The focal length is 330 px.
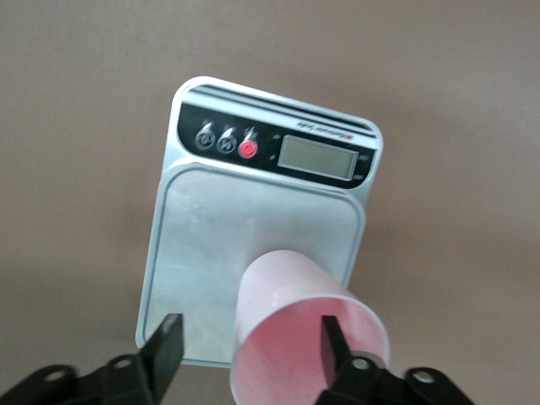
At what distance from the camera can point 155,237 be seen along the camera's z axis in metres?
0.213

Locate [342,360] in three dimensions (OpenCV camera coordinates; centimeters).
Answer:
(2.5, 5.6, 11.7)

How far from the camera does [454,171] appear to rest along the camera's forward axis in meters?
0.267

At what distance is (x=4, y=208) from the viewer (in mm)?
227

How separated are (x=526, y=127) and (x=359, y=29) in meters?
0.164

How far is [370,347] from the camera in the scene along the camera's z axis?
168 millimetres

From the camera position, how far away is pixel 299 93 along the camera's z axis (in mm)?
235

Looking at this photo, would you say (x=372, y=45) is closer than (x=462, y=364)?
Yes

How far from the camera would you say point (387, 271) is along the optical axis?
28.0 cm

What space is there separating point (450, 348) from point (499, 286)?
0.074 meters

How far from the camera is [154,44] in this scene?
21.5 cm

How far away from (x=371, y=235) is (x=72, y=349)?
0.258m

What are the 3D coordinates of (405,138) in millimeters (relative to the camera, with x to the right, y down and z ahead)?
(103, -53, 254)

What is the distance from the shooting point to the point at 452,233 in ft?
0.919

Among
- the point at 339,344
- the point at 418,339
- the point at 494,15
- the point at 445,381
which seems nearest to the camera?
the point at 445,381

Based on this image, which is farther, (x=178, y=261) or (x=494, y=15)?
(x=494, y=15)

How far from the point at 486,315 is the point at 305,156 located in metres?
0.242

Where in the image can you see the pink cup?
(287,295)
